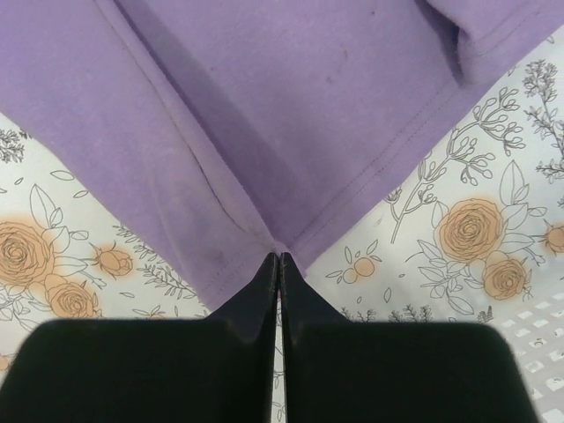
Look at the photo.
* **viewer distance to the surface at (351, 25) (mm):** 169
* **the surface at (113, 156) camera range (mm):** 184
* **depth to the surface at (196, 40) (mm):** 169
